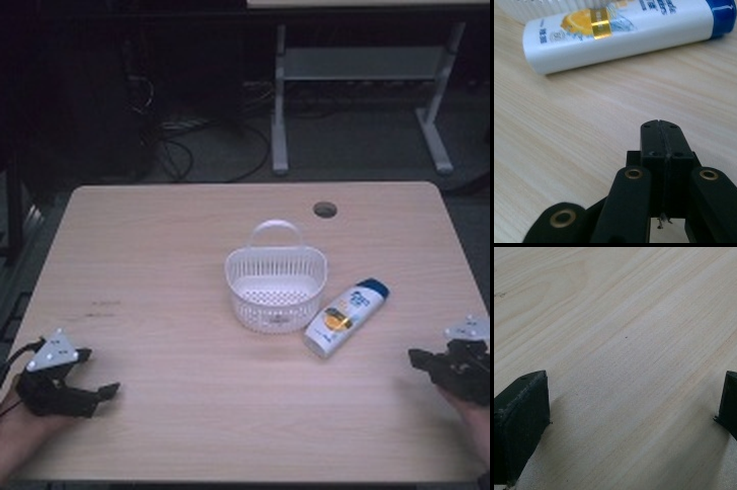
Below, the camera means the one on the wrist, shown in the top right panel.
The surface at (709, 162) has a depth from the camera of 136 millimeters.
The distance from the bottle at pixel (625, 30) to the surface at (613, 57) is 24 millimeters.
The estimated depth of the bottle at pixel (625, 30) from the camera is 171 millimeters.
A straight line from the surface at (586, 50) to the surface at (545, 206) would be 117 millimeters long.
